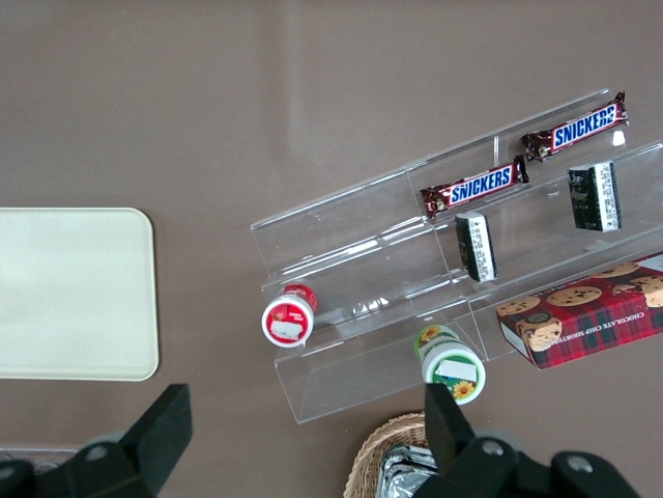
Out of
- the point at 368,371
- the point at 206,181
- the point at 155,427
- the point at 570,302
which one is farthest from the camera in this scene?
the point at 206,181

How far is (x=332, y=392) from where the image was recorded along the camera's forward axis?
0.50 meters

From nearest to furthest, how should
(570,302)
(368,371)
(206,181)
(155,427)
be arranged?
(155,427), (570,302), (368,371), (206,181)

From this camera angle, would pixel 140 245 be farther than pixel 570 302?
Yes

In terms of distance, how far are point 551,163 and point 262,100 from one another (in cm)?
39.6

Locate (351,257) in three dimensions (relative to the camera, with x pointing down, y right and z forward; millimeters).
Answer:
(17, 19, 577)

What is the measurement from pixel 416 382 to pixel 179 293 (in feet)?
1.16

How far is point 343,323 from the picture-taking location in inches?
23.10

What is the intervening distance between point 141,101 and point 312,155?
0.25m

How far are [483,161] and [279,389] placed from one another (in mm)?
439

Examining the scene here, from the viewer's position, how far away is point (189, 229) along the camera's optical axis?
23.10 inches

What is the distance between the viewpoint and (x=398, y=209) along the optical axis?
0.57 m

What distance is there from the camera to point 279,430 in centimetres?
61.9

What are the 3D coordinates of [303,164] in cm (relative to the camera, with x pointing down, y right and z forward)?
(-11.3, -4.8, 57.0)

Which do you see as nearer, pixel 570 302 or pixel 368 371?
pixel 570 302

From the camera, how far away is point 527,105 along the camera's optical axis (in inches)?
21.66

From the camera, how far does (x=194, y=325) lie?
603mm

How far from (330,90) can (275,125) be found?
0.09 meters

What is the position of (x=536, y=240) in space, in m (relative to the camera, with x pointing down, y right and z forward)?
(-0.008, 0.274, 0.571)

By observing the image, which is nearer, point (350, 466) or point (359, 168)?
point (359, 168)

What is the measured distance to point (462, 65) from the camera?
21.56 inches

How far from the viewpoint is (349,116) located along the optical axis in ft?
1.84

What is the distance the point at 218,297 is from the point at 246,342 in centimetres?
7.9
